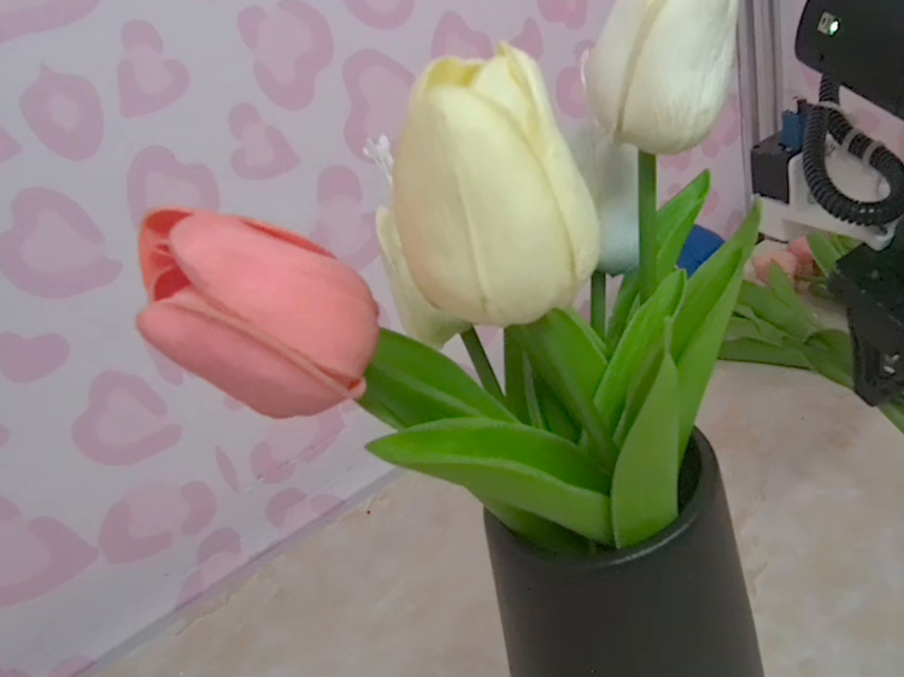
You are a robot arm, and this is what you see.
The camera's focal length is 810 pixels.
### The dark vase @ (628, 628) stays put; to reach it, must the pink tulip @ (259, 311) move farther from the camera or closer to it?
farther

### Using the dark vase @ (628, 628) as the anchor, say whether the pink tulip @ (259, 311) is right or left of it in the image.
left

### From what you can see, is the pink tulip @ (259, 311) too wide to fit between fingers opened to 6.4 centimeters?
no

